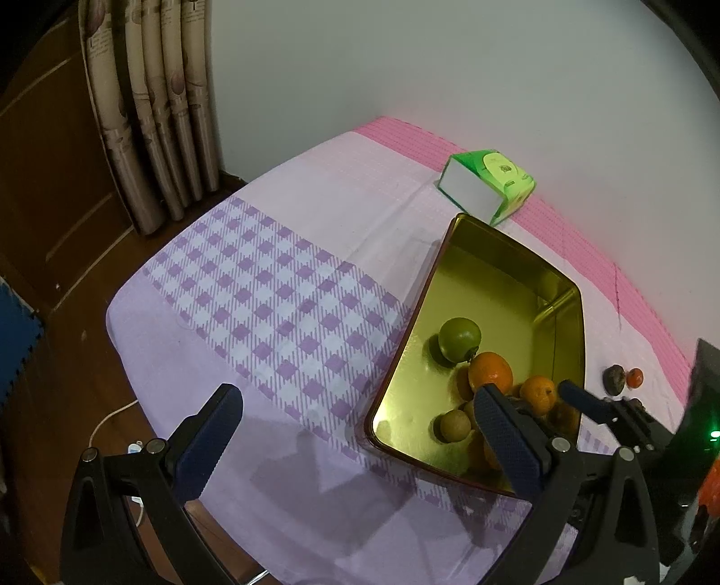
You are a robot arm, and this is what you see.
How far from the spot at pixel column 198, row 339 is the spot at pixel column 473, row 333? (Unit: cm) They're about 22.3 cm apart.
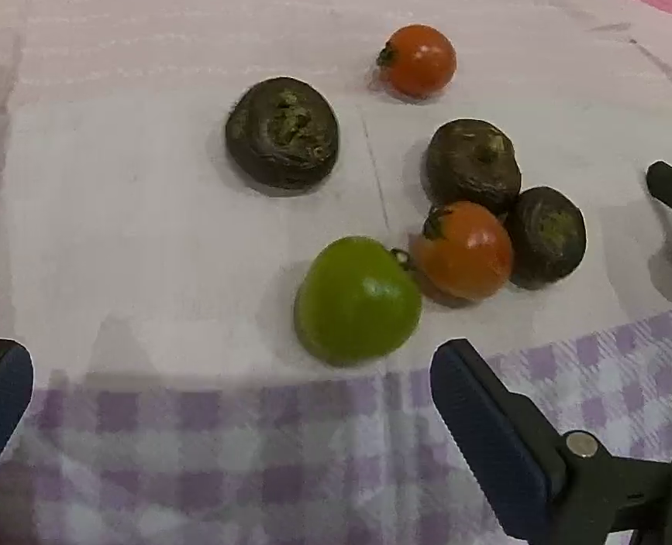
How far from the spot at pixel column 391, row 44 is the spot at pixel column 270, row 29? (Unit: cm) They're about 5.7 cm apart.
